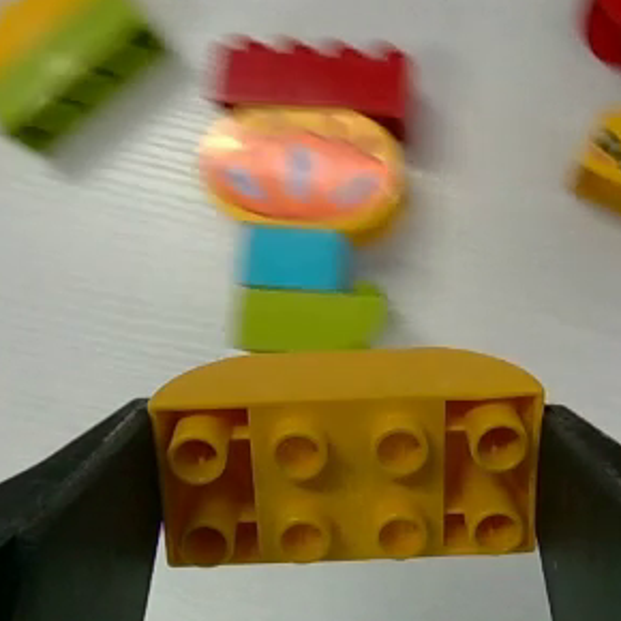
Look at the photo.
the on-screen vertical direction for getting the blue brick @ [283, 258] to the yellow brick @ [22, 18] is up
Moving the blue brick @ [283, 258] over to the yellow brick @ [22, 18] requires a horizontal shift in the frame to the left.
